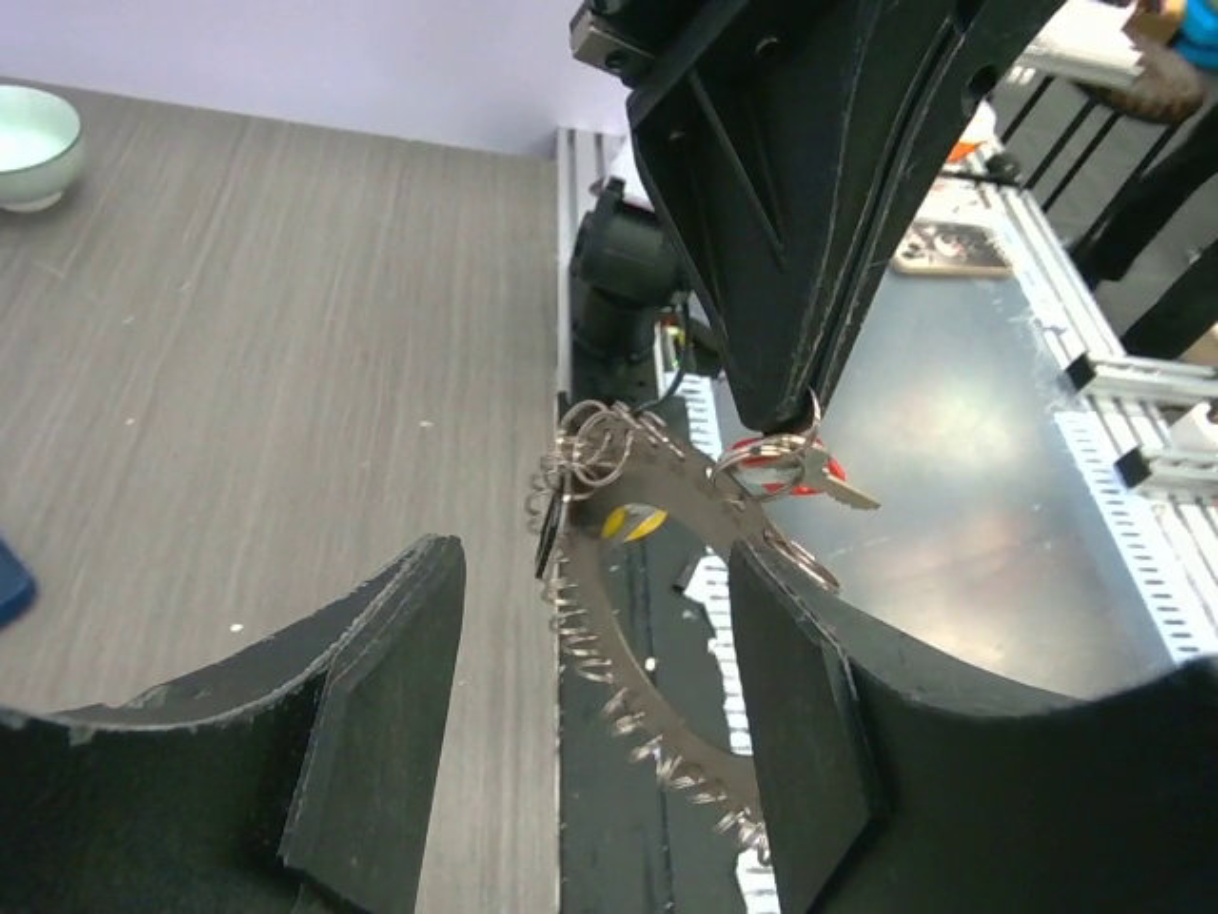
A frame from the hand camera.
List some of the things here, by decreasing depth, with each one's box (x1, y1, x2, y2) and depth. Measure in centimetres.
stool: [1026, 34, 1205, 211]; 146.3 cm
white bowl: [0, 86, 84, 213]; 57.8 cm
dark blue object: [0, 539, 36, 626]; 40.9 cm

